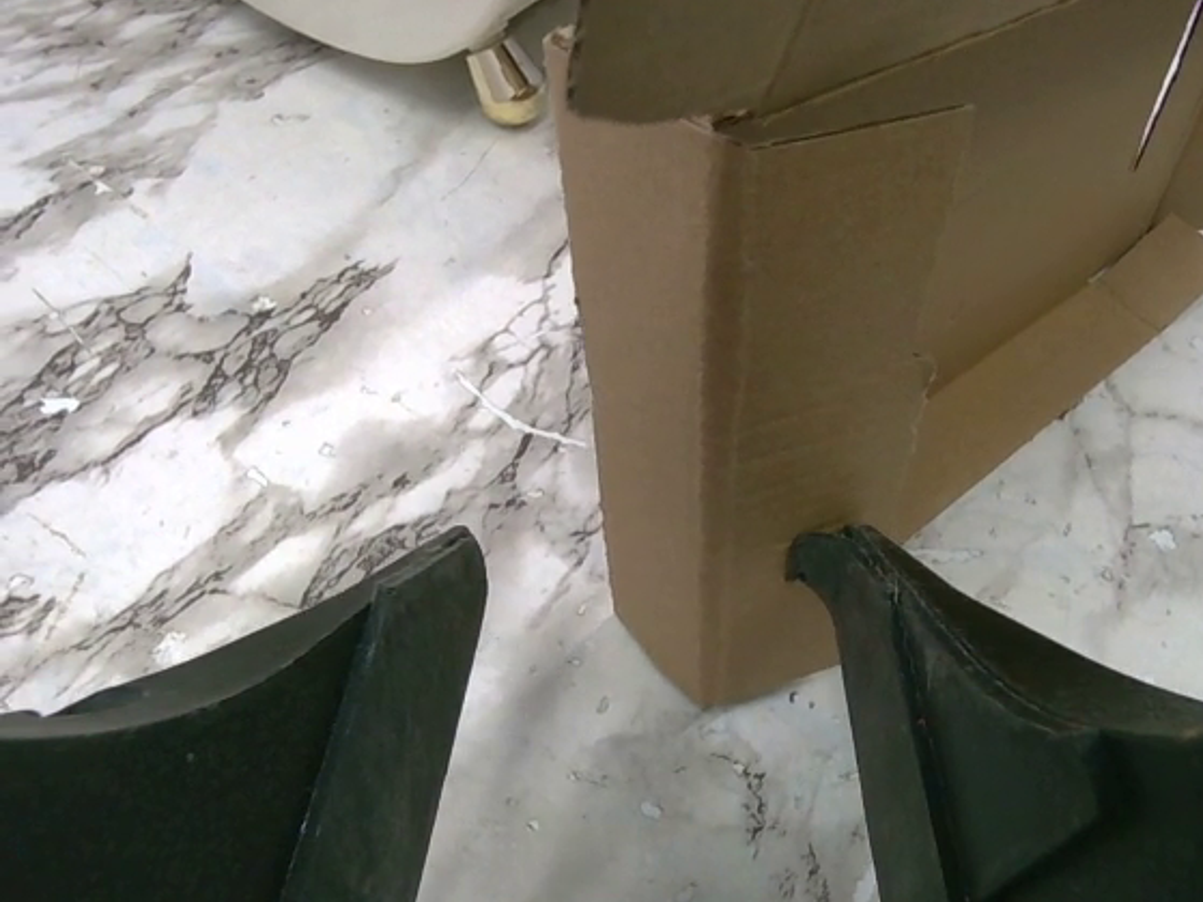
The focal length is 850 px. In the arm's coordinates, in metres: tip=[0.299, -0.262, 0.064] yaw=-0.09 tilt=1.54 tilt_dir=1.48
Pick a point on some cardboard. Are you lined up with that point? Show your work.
Cardboard: pixel (896, 160)
Going straight down, the gripper lands at: (655, 544)
Gap right in the picture: about 0.025 m
Gap up in the picture: about 0.011 m
Picture right, in the arm's axes = (cos(yaw), sin(yaw)) = (cos(-0.09), sin(-0.09)) = (0.996, -0.090)
Picture up, in the arm's axes = (-sin(yaw), cos(yaw)) = (0.090, 0.996)
Move = gap right * picture right + gap up * picture up = 0.025 * (0.996, -0.090) + 0.011 * (0.090, 0.996) = (0.026, 0.009) m
New position = tip + move = (0.299, -0.262) + (0.026, 0.009) = (0.325, -0.253) m
Length of the move = sqrt(0.026^2 + 0.009^2) = 0.028 m
Lined up (within 0.02 m)? 0.028 >= 0.02, so no
